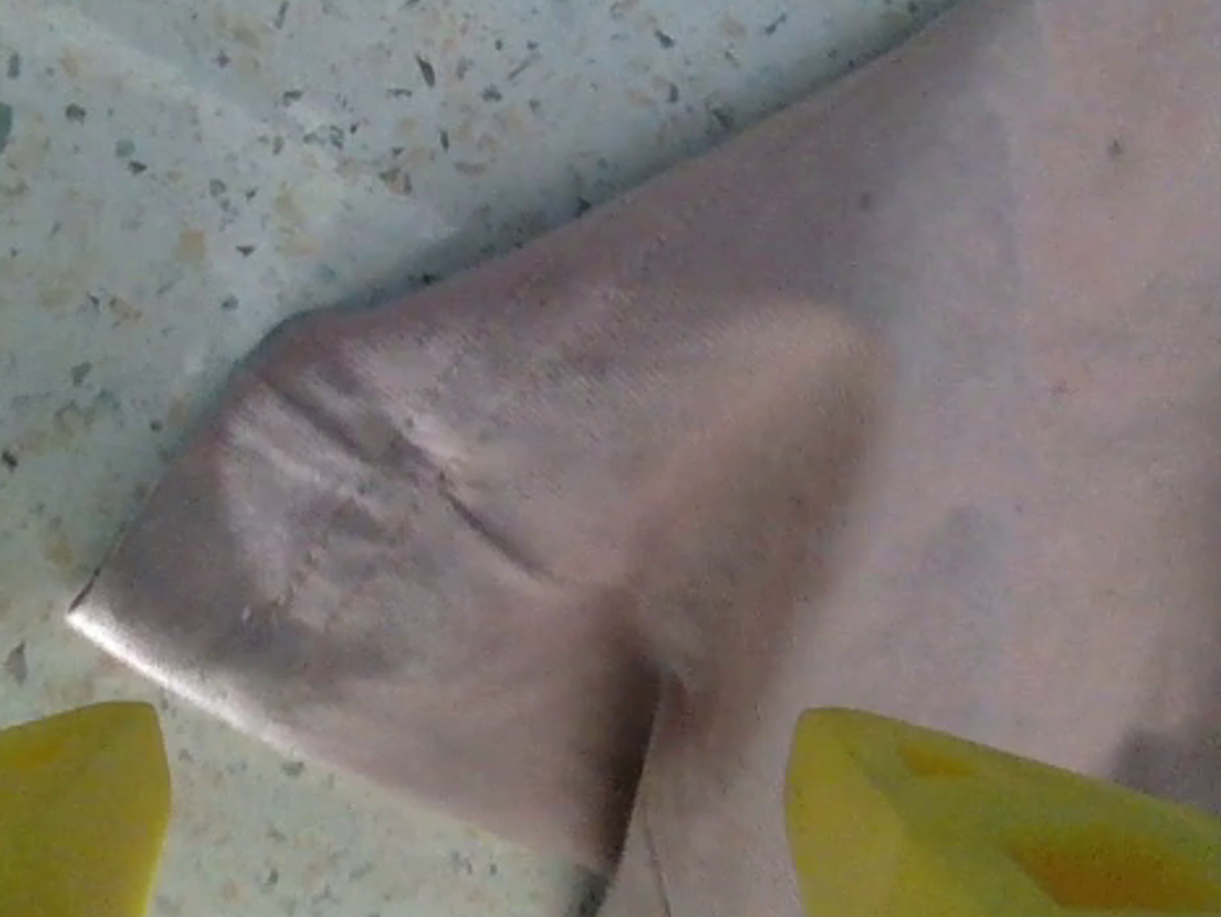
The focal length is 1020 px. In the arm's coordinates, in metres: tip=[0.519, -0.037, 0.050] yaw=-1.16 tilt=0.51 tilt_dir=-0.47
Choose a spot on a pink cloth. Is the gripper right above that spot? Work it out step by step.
Pink cloth: pixel (894, 412)
Spot straight below the gripper: (365, 624)
Gap right in the picture ≈ 0.067 m
Gap up in the picture ≈ 0.024 m
Picture right, in the arm's axes = (cos(yaw), sin(yaw)) = (cos(-1.16), sin(-1.16)) = (0.399, -0.917)
Picture up, in the arm's axes = (-sin(yaw), cos(yaw)) = (0.917, 0.399)
Move = gap right · picture right + gap up · picture up = 0.067 · (0.399, -0.917) + 0.024 · (0.917, 0.399) = (0.049, -0.052) m
New position = tip + move = (0.519, -0.037) + (0.049, -0.052) = (0.568, -0.089) m
Distance to move = √(0.049² + (-0.052)²) = 0.071 m
Lined up (within 0.02 m)? 0.071 ≥ 0.02, so no
